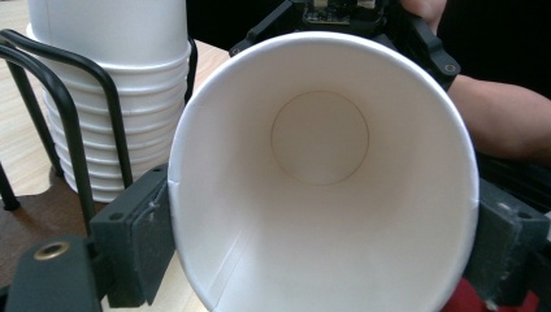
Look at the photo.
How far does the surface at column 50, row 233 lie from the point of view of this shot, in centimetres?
18.6 cm
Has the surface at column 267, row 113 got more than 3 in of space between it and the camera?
yep
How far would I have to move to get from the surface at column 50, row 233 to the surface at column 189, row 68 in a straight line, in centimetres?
14.5 cm
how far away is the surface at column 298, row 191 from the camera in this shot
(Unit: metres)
0.135 m
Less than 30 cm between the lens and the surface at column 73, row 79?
yep
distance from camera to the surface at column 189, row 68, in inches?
8.0 in
